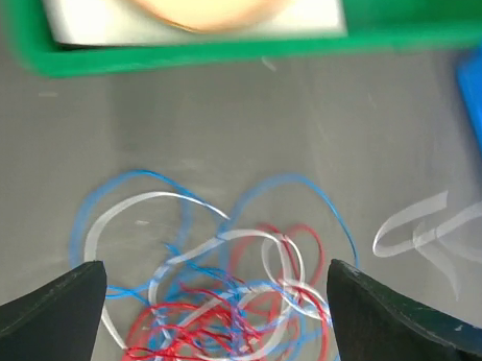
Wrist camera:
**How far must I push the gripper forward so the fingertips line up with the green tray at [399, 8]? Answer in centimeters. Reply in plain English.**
Projected onto the approach axis, the distance from the fingertips to the green tray comes to 29.9 centimetres.

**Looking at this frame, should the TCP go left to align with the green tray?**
No

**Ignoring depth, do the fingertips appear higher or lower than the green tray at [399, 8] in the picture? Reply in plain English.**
The fingertips are lower in the picture.

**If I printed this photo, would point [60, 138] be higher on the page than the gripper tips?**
Yes.

